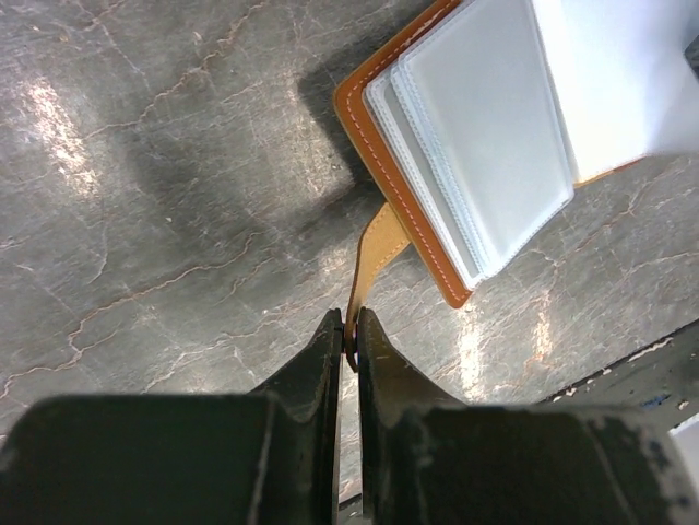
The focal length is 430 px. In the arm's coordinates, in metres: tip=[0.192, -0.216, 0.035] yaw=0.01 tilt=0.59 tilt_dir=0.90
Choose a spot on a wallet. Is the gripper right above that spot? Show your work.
Wallet: pixel (498, 104)
Where the gripper would land: (324, 288)
Gap right in the picture ~ 0.061 m
Gap up in the picture ~ 0.068 m
Picture right, in the arm's axes = (cos(yaw), sin(yaw)) = (cos(0.01), sin(0.01)) = (1.000, 0.010)
Picture up, in the arm's axes = (-sin(yaw), cos(yaw)) = (-0.010, 1.000)
Move = gap right * picture right + gap up * picture up = 0.061 * (1.000, 0.010) + 0.068 * (-0.010, 1.000) = (0.060, 0.069) m
Target = tip + move = (0.192, -0.216) + (0.060, 0.069) = (0.252, -0.147) m
Distance to move = sqrt(0.060**2 + 0.069**2) = 0.091 m
Lined up (within 0.02 m)? 0.091 >= 0.02, so no
